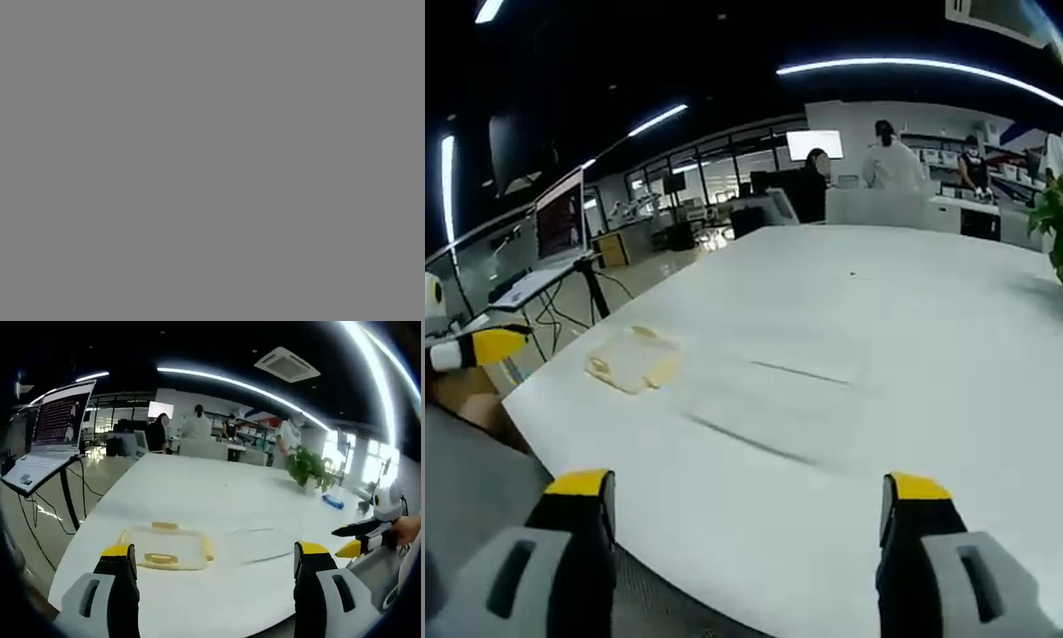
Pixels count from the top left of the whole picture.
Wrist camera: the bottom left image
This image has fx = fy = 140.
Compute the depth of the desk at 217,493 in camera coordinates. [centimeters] It's roughly 58.5 cm from the lens.
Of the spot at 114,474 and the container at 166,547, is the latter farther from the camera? no
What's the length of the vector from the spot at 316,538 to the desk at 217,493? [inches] Roughly 17.0 in in a straight line.
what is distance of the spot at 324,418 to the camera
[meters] 3.380 m.
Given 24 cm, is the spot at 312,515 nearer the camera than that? no
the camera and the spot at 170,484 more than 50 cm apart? yes
